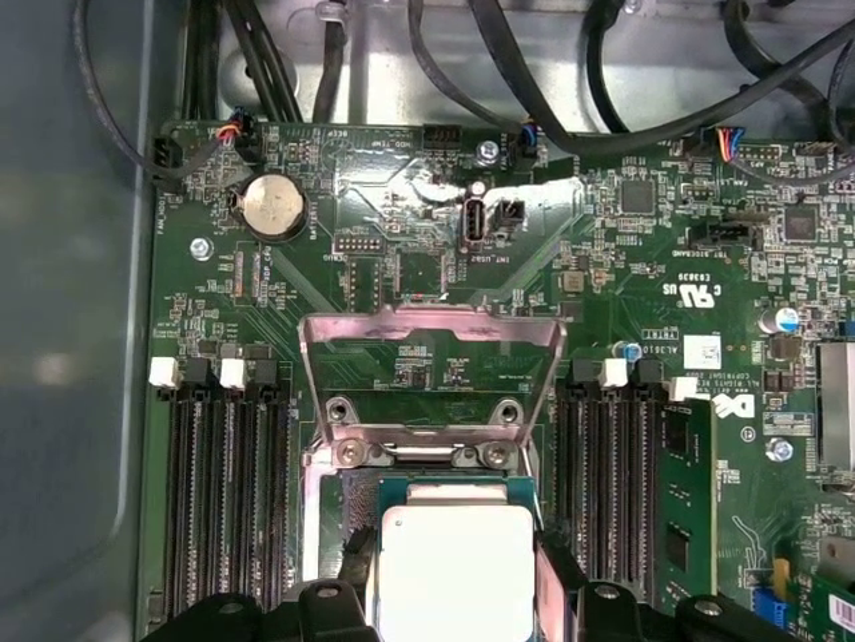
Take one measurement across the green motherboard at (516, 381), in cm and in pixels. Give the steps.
Real size: about 20.9 cm
Edge pixels: (185, 379), (818, 384)
Apparent size = sqrt((818 - 185)^2 + (384 - 379)^2) = 633 px
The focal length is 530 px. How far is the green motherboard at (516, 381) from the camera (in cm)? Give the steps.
Distance from the camera = focal length * real size / apparent size = 530 * 20.9 / 633 = 17.5 cm
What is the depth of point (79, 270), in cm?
14.0
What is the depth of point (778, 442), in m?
0.18
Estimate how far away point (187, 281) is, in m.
0.17
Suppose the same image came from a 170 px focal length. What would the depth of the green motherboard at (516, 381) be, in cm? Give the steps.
Distance from the camera = focal length * real size / apparent size = 170 * 20.9 / 633 = 5.6 cm
